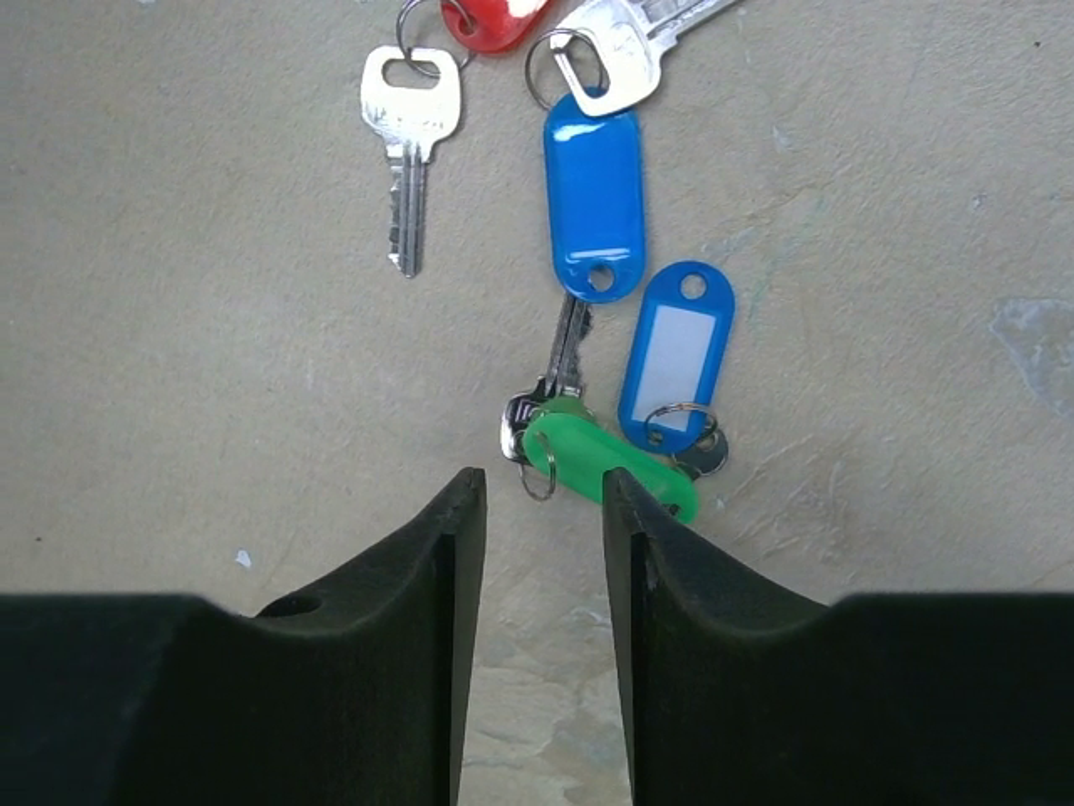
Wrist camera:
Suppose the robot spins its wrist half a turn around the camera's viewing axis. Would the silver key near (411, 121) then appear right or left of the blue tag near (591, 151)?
Right.

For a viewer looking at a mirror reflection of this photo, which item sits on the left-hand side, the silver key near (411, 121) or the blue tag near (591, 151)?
The blue tag.

